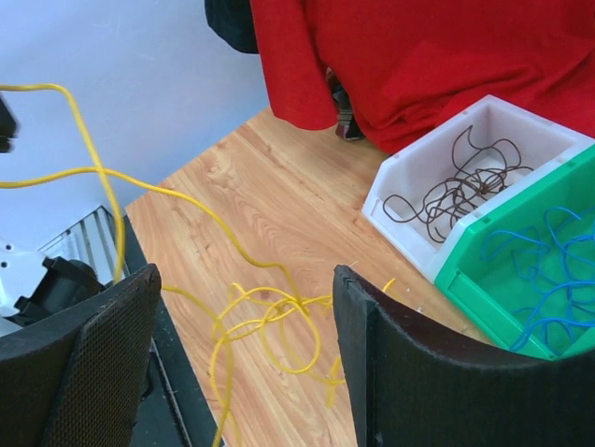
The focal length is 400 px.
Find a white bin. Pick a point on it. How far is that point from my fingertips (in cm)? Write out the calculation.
Where the fingertips would meet: pixel (247, 275), depth ≈ 14.9 cm
White bin: pixel (548, 144), depth ≈ 37.7 cm
Forward = object depth − fingertip depth = 37.7 − 14.9 = 22.8 cm
Right of the fingertips ≈ 27.6 cm
Down from the fingertips ≈ -9.3 cm
Distance = √(forward² + right² + down²) = √(22.8² + 27.6² + (-9.3)²) = 37.0 cm
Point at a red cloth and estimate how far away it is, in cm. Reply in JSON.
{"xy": [419, 55], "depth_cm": 45.5}
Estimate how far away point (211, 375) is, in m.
0.438
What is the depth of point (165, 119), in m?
0.713
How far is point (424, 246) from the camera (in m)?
0.386
